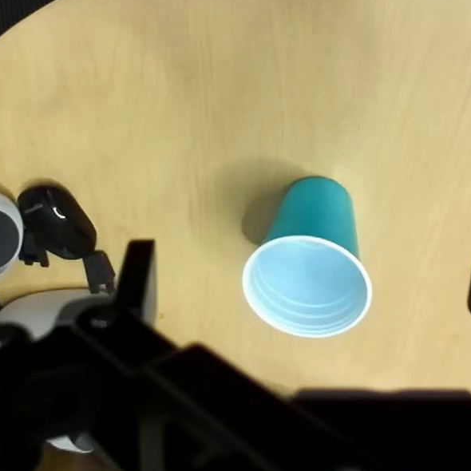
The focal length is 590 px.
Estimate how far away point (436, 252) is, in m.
0.54
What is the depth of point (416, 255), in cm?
54.2
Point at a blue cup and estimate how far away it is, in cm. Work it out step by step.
Pixel: (305, 275)
Edges: (285, 195), (318, 336)
Apparent span = sqrt((318 - 285)^2 + (336 - 195)^2) = 145 px
True span ≈ 12.0 cm
Distance = focal length * true span / apparent span = 590 * 12.0 / 145 = 48.8 cm
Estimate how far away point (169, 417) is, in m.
0.09
